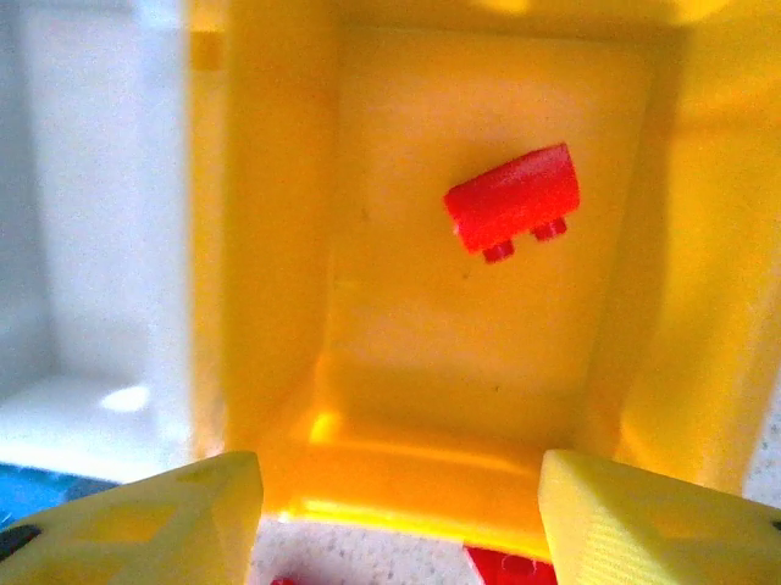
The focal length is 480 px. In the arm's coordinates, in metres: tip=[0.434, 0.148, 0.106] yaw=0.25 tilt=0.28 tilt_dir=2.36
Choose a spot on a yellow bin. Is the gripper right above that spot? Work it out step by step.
Yellow bin: at (399, 377)
Going straight down, the gripper lands at: (431, 338)
Offset right in the image: about -0.012 m
Offset up in the image: about -0.016 m
Image right, in the arm's axes = (cos(yaw), sin(yaw)) = (cos(0.25), sin(0.25)) = (0.969, 0.247)
Image up, in the arm's axes = (-sin(yaw), cos(yaw)) = (-0.247, 0.969)
Move = offset right * image right + offset up * image up = -0.012 * (0.969, 0.247) + (-0.016) * (-0.247, 0.969) = (-0.008, -0.018) m
Goal = tip + move = (0.434, 0.148) + (-0.008, -0.018) = (0.426, 0.130) m
Length of the move = sqrt((-0.008)^2 + (-0.018)^2) = 0.01970 m
Lined up (within 0.02 m)? 0.01970 < 0.02, so yes
